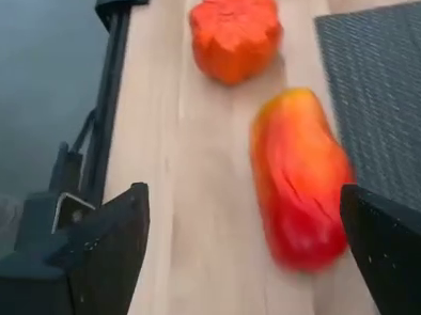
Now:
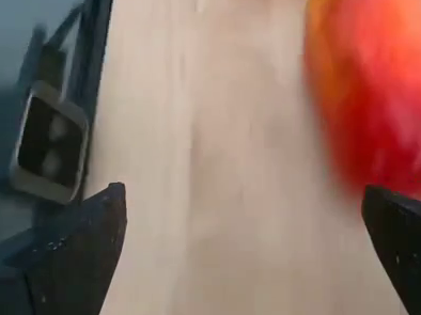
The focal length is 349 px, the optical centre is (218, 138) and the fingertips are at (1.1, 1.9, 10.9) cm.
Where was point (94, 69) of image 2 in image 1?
[101, 169]
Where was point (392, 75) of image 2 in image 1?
[303, 182]
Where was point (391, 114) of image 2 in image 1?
[303, 209]
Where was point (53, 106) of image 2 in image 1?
[75, 202]
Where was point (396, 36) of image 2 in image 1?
[305, 156]
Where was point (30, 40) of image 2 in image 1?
[59, 152]
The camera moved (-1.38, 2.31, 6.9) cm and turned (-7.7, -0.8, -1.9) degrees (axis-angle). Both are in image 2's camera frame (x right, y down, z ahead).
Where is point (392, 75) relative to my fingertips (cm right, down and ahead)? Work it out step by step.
In image 1: (303, 182)
Lens distortion: small
With the camera's turn undone = (303, 182) rotated by (7.7, 0.8, 1.9) degrees = (307, 138)
Parallax in x = 307 - 392 = -85 px
Pixels from centre = 307 - 218 = 89 px
Depth = (focal length * move right - pixels from centre * move ahead) / parallax = (349 * (-1.38) - 89 * 6.9) / (-85) = (-481.62 - 614.1) / (-85) = -1095.72 / (-85) = 12.9 cm
Right of the camera = (x - centre x) * depth / focal length = (392 - 218) * 12.9 / 349 = 6.4 cm
Down from the camera = (y - centre y) * depth / focal length = (75 - 138) * 12.9 / 349 = -2.3 cm
From the fingertips = (right, down, depth) - fingertips = (6.4, -2.3, 12.9) - (1.1, 1.9, 10.9) = (5.3, -4.2, 2.0) cm
Is that point where the fingertips would close? no
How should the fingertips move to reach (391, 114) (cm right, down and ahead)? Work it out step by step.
In image 1: (303, 209)
Lens distortion: small
With the camera's turn undone = (303, 209) rotated by (7.7, 0.8, 1.9) degrees = (305, 164)
Parallax in x = 305 - 391 = -86 px
Pixels from centre = 305 - 218 = 87 px
Depth = (focal length * move right - pixels from centre * move ahead) / parallax = (349 * (-1.38) - 87 * 6.9) / (-86) = (-481.62 - 600.3) / (-86) = -1081.92 / (-86) = 12.6 cm
Right of the camera = (x - centre x) * depth / focal length = (391 - 218) * 12.6 / 349 = 6.2 cm
Down from the camera = (y - centre y) * depth / focal length = (114 - 138) * 12.6 / 349 = -0.9 cm
From the fingertips = (right, down, depth) - fingertips = (6.2, -0.9, 12.6) - (1.1, 1.9, 10.9) = (5.1, -2.8, 1.7) cm
Is that point where the fingertips would close? no
